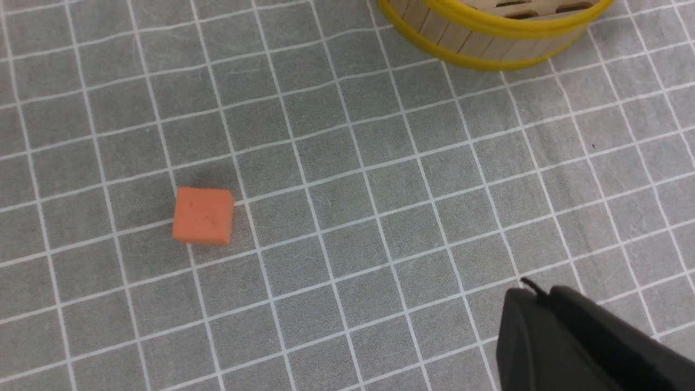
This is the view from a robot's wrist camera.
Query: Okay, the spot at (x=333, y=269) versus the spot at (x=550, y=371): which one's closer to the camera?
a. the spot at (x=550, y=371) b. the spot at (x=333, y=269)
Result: a
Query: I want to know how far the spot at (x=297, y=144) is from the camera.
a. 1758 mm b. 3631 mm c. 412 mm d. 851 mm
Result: c
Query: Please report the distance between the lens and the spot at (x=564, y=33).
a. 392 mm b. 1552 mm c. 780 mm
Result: a
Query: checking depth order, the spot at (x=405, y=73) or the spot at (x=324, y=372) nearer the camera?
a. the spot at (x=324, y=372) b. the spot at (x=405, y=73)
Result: a
